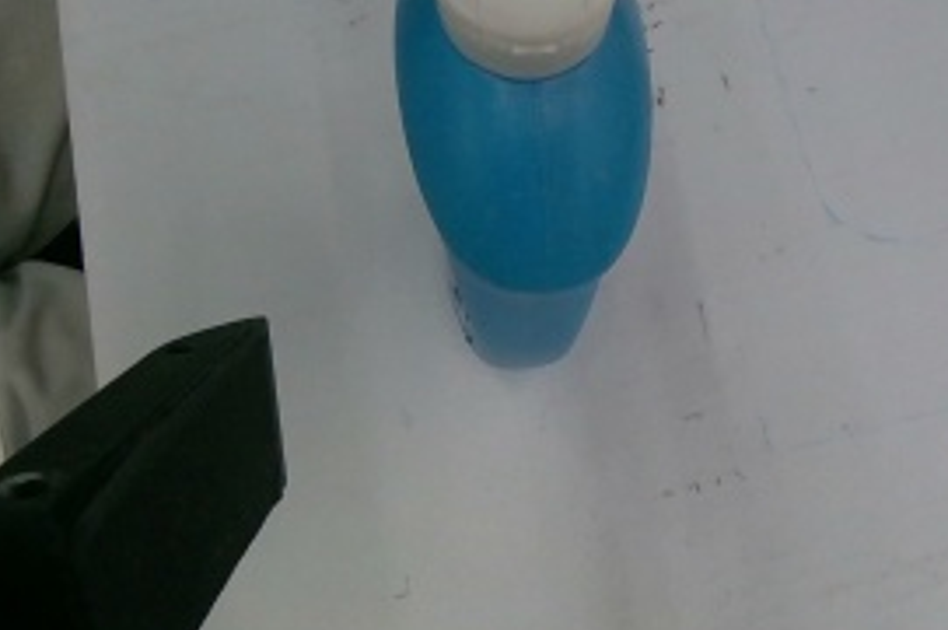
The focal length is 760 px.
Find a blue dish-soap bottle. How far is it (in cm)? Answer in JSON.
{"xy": [519, 47], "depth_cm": 12.9}
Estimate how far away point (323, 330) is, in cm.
30.0
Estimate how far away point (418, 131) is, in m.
0.15
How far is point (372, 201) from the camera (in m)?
0.31
